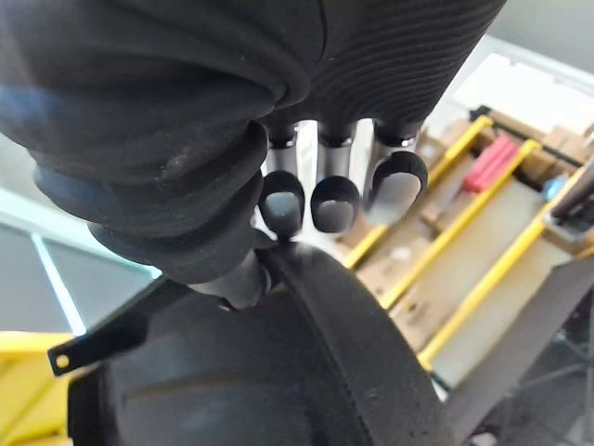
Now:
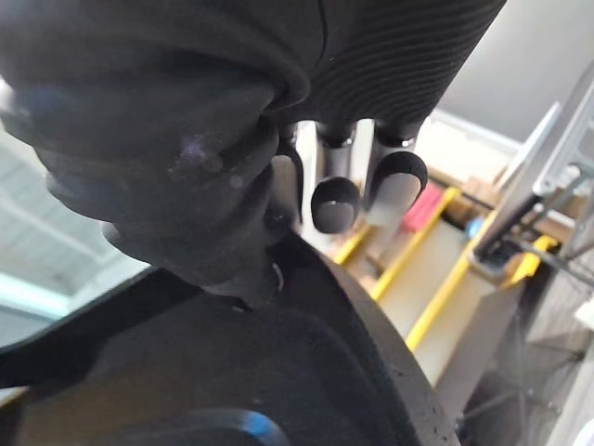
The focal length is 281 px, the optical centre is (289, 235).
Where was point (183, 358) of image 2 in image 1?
hidden
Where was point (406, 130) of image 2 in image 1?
on the gripper
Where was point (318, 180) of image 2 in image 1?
moved
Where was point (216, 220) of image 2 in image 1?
on the gripper
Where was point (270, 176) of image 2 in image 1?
on the gripper
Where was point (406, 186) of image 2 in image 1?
on the gripper
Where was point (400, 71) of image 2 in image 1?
on the gripper
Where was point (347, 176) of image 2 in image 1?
moved
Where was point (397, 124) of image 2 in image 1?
on the gripper
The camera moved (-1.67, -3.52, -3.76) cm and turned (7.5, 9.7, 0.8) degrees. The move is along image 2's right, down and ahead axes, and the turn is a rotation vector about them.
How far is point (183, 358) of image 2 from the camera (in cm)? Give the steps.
Same point in image 1: hidden, so can't triangulate
Depth by eye ≈ 14.7 cm
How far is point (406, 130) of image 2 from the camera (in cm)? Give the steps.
Same point in image 1: it moves with the camera, so can't triangulate
Depth by eye ≈ 9.6 cm
